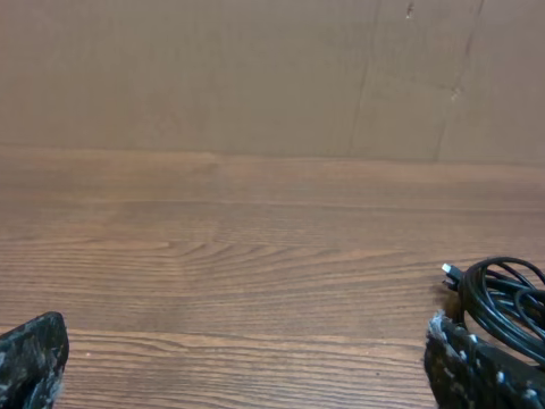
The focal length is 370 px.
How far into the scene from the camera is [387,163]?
0.620 metres

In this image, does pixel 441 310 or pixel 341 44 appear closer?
pixel 441 310

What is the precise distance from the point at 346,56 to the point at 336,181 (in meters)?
0.187

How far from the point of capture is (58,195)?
46.5 centimetres

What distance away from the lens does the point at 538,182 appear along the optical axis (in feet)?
1.930

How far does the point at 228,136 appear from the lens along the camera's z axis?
1.995ft

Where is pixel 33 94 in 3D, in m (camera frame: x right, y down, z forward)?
(-0.379, -0.174, 0.560)

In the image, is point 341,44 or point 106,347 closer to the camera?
point 106,347

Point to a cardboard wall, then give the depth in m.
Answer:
(251,68), 0.556 m

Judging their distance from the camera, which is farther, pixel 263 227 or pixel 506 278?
pixel 263 227

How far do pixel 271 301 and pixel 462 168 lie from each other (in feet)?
1.457

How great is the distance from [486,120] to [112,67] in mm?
596

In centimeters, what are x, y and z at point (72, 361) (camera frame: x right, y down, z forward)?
(-14.8, 11.6, 26.2)

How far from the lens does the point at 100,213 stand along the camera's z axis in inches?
17.22

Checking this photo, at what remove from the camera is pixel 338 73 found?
1.854ft

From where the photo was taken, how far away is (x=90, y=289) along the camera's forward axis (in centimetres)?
32.7

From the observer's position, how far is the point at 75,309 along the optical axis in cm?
30.5

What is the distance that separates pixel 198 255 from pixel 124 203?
0.146m
